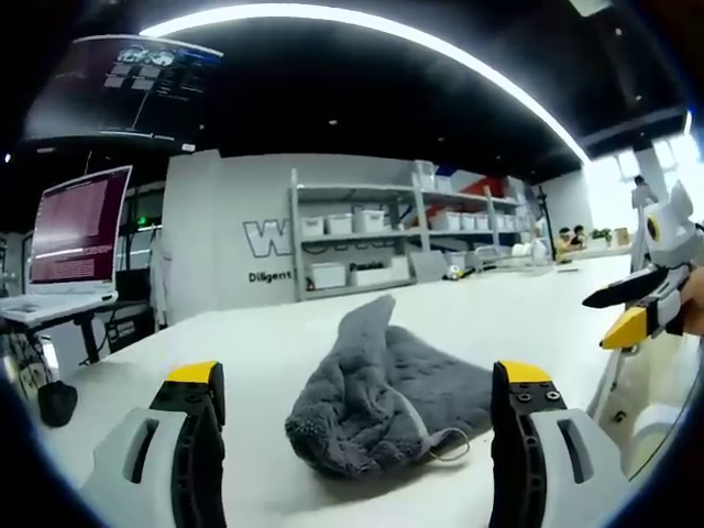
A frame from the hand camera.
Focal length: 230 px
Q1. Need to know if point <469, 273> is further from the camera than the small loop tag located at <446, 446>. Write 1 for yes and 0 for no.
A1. 1

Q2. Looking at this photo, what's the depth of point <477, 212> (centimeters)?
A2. ~382 centimeters

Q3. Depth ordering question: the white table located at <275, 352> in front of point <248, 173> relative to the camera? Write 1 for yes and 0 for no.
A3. 1

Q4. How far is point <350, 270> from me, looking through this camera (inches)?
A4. ~122 inches

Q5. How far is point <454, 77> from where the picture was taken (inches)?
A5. ~73 inches

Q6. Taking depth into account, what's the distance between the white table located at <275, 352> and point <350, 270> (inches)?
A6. ~107 inches

